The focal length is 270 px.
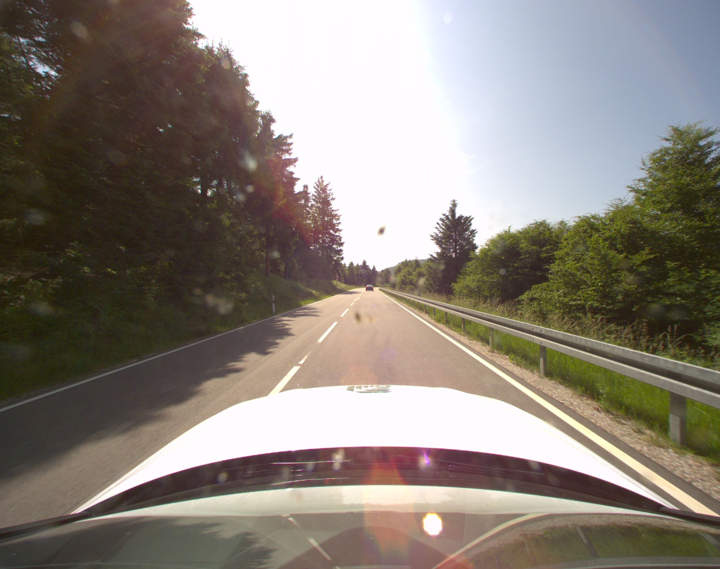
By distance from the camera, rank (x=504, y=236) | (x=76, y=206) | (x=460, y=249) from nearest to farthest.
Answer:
(x=76, y=206) < (x=504, y=236) < (x=460, y=249)

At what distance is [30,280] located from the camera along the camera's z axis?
24.4 ft

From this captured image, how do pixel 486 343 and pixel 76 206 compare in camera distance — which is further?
pixel 76 206

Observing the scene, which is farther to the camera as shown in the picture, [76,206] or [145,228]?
[145,228]

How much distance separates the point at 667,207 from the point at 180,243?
19.3 metres

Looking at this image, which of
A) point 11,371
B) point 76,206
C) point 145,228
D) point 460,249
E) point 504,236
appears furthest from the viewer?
point 460,249

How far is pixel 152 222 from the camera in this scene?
9673 millimetres

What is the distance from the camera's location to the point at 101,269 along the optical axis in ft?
26.8

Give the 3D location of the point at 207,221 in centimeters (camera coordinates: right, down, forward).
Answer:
(-721, -278, 1234)

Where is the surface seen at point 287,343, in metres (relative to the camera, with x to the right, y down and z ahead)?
(-2.00, 1.55, 7.00)

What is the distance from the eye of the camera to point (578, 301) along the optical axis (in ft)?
44.1

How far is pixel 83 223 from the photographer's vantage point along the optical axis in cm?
765

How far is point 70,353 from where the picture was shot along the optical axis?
18.9ft

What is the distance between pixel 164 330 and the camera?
9.23 metres

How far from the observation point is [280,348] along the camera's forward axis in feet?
21.1

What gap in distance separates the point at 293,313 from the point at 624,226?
15040mm

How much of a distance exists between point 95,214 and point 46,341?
3.69 m

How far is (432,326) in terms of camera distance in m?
9.42

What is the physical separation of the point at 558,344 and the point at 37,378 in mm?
8838

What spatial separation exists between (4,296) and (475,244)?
38.0m

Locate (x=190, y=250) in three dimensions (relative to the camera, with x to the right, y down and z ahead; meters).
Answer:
(-7.93, -1.47, 12.24)

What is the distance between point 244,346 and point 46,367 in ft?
11.3
